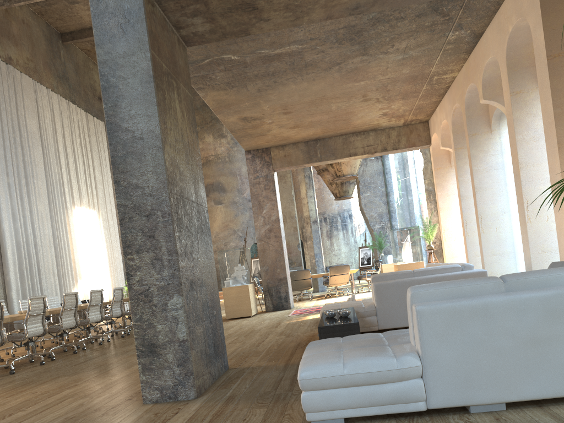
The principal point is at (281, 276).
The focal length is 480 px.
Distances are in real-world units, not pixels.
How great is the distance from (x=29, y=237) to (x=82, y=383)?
1215 cm

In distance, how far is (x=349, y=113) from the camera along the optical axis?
378 inches

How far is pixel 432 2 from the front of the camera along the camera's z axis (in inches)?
227

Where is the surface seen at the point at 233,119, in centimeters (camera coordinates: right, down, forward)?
(-90, -295, 905)

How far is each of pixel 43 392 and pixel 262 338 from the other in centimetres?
292

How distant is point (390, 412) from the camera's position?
2684 mm

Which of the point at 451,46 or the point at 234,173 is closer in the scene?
the point at 451,46

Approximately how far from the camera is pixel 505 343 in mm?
2594

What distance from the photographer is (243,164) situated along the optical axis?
25.6 m

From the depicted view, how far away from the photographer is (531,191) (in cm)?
615

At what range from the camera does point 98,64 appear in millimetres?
3813

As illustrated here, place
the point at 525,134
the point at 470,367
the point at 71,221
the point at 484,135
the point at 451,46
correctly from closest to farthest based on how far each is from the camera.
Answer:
1. the point at 470,367
2. the point at 525,134
3. the point at 451,46
4. the point at 484,135
5. the point at 71,221

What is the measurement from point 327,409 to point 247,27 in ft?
12.2

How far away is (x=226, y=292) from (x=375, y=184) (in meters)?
8.97

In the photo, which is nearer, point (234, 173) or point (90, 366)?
point (90, 366)

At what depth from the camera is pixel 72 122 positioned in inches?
751

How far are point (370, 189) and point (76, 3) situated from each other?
1266cm

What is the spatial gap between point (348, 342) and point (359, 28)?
469 cm

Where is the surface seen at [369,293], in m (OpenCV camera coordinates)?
(2.40, 0.46, 13.21)

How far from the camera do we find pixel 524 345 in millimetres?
2584

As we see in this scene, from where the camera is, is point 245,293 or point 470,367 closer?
point 470,367

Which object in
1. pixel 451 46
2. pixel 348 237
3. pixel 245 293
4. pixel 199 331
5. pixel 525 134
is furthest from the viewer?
pixel 348 237

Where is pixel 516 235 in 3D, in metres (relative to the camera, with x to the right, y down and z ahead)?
(13.32, -2.35, 27.44)
